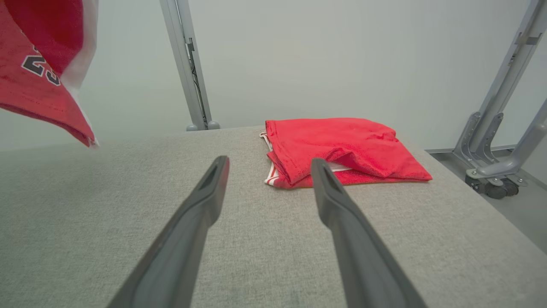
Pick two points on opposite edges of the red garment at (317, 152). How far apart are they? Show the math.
Real span ≈ 20.0 cm
Endpoints: (267, 155), (405, 147)
Span in the image = √((405 − 267)² + (155 − 147)²) = 138 px
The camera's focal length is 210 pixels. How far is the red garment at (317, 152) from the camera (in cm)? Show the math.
Distance = focal length × real span ÷ span in the image = 210 × 20.0 ÷ 138 = 30.4 cm
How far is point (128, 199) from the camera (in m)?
0.25
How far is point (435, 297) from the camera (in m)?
0.16
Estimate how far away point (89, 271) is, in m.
0.18
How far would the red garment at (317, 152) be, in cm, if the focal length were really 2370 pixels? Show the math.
Distance = focal length × real span ÷ span in the image = 2370 × 20.0 ÷ 138 = 343.5 cm
